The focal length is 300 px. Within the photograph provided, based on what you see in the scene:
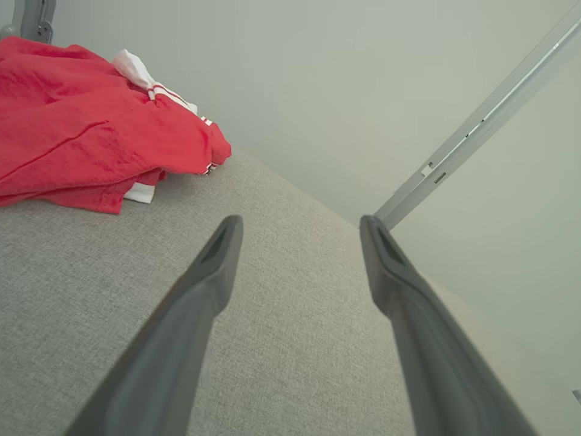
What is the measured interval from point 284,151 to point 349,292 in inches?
19.98

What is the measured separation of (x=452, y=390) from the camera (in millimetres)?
56

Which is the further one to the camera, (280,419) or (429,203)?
(429,203)

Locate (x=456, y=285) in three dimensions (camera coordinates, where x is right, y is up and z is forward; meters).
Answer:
(0.522, -0.213, 0.935)

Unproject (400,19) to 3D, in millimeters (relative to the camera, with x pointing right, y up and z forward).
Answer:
(234, 422, 605)

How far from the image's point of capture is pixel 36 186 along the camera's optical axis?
0.661 feet

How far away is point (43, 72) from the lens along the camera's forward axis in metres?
0.23

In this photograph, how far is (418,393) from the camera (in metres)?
0.06

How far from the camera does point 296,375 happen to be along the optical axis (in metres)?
0.24

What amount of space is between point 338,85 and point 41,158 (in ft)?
2.05

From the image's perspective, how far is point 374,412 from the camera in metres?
0.26

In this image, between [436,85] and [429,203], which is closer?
[436,85]

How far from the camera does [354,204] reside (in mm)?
838

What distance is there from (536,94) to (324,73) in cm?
48.2

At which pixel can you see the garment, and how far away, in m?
[71,133], 0.214 m

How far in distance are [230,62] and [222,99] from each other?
8.8 cm

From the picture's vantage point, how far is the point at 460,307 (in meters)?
0.54

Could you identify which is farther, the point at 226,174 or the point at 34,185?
the point at 226,174
